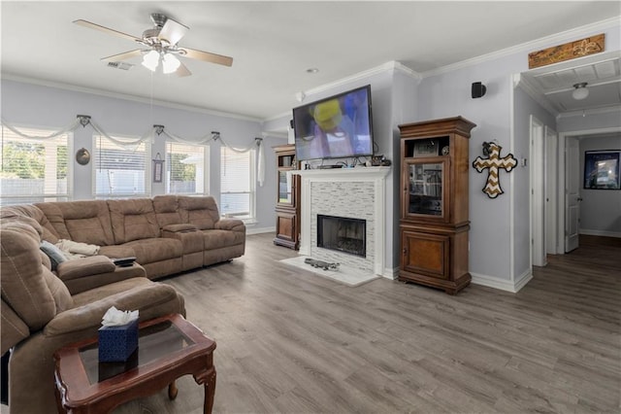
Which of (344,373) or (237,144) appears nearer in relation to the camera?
(344,373)

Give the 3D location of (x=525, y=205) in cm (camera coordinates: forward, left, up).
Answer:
(403, -274, 2)

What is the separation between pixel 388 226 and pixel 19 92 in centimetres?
576

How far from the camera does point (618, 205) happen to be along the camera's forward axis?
7004mm

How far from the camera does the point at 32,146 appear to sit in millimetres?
4875

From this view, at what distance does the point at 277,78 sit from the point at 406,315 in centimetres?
372

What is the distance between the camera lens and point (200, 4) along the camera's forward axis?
276 cm

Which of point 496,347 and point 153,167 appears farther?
point 153,167

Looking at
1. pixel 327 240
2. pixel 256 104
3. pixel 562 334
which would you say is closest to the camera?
pixel 562 334

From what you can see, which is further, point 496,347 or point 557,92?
point 557,92

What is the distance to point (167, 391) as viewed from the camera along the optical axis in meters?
1.90

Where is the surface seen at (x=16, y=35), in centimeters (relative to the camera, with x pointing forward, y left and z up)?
(337, 314, 182)

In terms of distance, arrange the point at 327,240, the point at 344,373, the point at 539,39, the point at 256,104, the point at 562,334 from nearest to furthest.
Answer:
the point at 344,373, the point at 562,334, the point at 539,39, the point at 327,240, the point at 256,104

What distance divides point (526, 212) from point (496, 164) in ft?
2.88

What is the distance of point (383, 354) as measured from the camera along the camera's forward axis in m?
2.33

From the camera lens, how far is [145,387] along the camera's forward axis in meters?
1.30

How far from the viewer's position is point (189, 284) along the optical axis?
3938mm

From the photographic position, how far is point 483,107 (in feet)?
12.7

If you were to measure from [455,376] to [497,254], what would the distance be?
87.6 inches

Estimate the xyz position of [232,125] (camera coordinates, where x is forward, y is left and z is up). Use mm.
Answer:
(7238, 1790, 1856)

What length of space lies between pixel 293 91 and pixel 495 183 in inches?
136

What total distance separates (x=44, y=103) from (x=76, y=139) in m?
0.64

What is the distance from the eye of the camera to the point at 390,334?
2.63 metres
